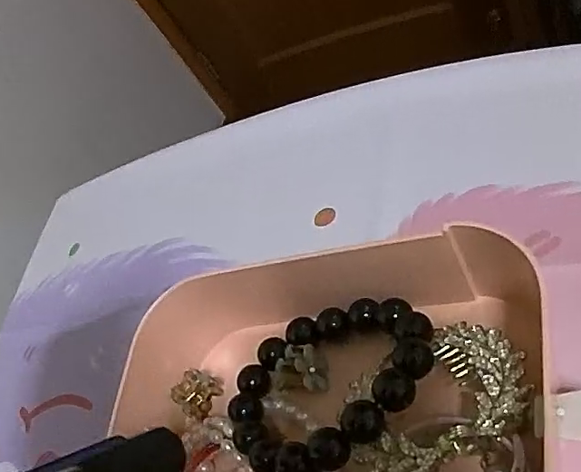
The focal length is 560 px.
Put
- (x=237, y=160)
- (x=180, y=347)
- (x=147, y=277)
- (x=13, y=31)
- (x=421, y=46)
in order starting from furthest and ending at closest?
(x=421, y=46), (x=13, y=31), (x=237, y=160), (x=147, y=277), (x=180, y=347)

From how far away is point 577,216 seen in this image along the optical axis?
0.725 ft

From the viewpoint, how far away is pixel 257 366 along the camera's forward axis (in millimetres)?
233

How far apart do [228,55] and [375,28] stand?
1.325 ft

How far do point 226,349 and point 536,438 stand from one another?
0.159 metres

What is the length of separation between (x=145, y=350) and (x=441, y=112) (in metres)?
0.202

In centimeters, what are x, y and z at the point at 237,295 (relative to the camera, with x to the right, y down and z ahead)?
(-2.4, 2.6, 24.7)

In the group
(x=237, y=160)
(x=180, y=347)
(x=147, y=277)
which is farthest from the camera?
(x=237, y=160)

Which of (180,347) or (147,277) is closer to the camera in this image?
(180,347)

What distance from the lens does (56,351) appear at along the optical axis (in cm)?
35.3

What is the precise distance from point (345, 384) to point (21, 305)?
316mm

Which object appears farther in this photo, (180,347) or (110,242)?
(110,242)

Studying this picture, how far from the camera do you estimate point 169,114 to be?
1412 mm

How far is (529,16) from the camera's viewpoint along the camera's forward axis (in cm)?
116.9

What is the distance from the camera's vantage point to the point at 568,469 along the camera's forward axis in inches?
6.29

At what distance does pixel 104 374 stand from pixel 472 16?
4.090ft

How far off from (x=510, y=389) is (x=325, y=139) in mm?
208

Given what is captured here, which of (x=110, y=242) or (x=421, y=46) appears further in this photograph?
(x=421, y=46)

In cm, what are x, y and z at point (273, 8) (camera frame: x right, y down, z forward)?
(-6.1, -58.8, 134.5)

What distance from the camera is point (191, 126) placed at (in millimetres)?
1492

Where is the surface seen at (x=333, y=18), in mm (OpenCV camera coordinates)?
(88, -560, 1341)

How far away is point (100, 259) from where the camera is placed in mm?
388

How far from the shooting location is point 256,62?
1.490 m
